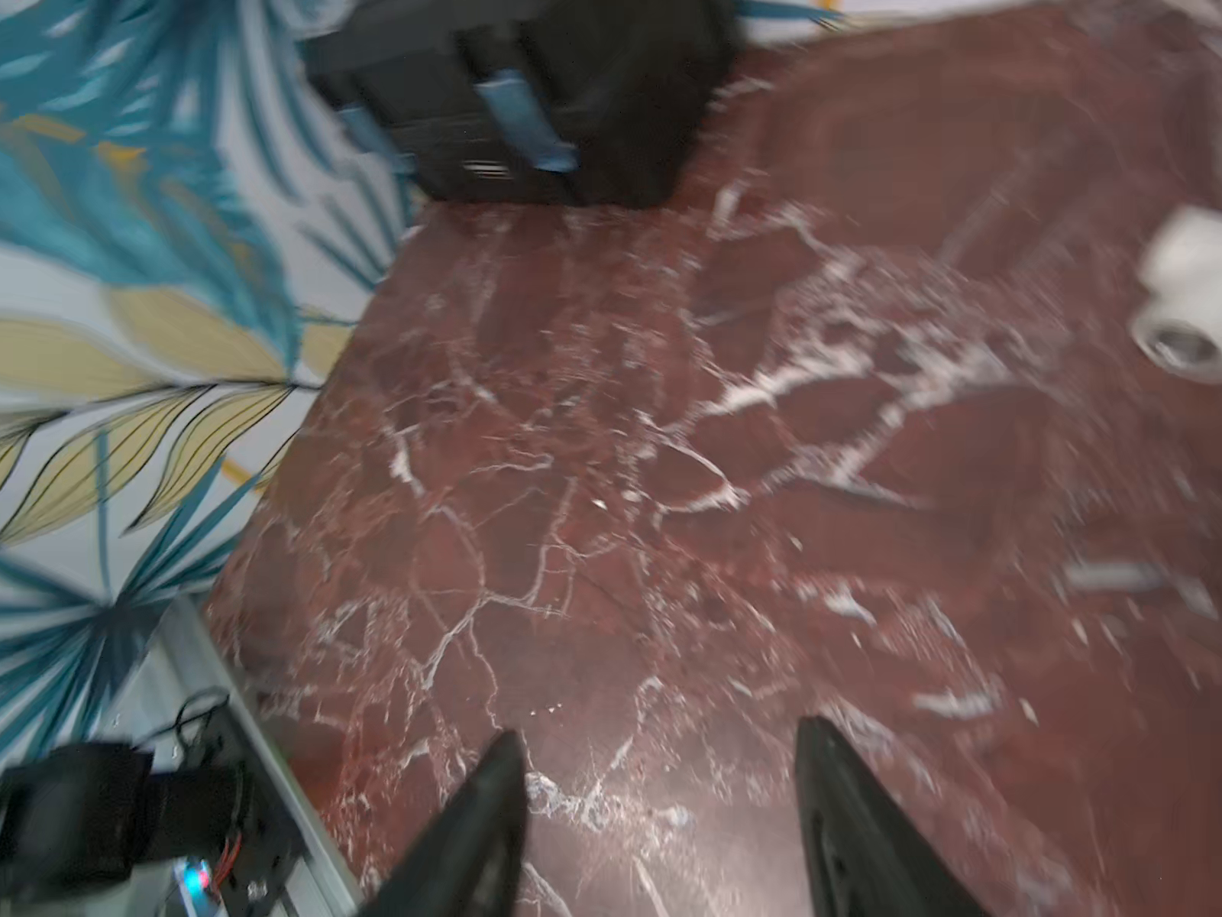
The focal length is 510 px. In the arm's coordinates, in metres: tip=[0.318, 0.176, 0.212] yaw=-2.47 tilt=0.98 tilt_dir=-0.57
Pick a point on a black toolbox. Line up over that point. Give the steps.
Black toolbox: at (538, 100)
Where the gripper would land: (839, 725)
Gap right in the picture ≈ -0.139 m
Gap up in the picture ≈ 0.378 m
Picture right, in the arm's axes = (cos(yaw), sin(yaw)) = (cos(-2.47), sin(-2.47)) = (-0.783, -0.622)
Picture up, in the arm's axes = (-sin(yaw), cos(yaw)) = (0.622, -0.783)
Move = gap right × picture right + gap up × picture up = -0.139 × (-0.783, -0.622) + 0.378 × (0.622, -0.783) = (0.344, -0.210) m
Target = tip + move = (0.318, 0.176) + (0.344, -0.210) = (0.662, -0.034) m
Length of the move = √(0.344² + (-0.210)²) = 0.403 m
Already lined up (within 0.02 m)? 0.403 ≥ 0.02, so no
